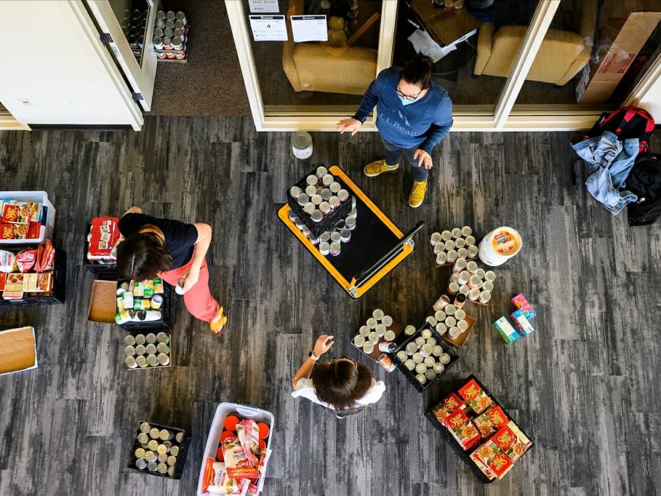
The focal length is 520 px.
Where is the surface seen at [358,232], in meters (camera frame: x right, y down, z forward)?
(0.23, -0.13, 4.21)

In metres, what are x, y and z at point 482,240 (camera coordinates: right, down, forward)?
(1.22, -0.06, 4.20)

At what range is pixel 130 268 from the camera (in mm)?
2760

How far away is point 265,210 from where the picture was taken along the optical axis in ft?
14.4

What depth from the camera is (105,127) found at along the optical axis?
4554 millimetres

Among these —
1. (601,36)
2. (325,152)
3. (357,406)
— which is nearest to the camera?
(357,406)

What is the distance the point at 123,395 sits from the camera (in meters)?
4.04

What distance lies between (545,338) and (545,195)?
3.97 ft

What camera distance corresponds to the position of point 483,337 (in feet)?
13.6

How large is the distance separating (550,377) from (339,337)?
1664 millimetres

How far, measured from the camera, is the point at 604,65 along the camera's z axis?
13.5ft

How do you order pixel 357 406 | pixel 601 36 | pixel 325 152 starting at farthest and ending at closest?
pixel 325 152, pixel 601 36, pixel 357 406

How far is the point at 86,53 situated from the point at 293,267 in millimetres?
2216

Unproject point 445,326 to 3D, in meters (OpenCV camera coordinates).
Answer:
(0.89, 0.61, 4.03)

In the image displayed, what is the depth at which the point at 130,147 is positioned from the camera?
4.56m

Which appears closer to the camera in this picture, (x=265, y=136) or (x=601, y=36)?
(x=601, y=36)

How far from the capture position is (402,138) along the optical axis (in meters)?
3.67

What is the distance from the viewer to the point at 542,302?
13.8 ft

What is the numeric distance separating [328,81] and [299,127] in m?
0.53

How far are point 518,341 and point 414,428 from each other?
107cm

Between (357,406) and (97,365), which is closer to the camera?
(357,406)

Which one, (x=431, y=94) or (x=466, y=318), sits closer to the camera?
(x=431, y=94)

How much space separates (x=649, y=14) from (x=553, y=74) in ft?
2.32
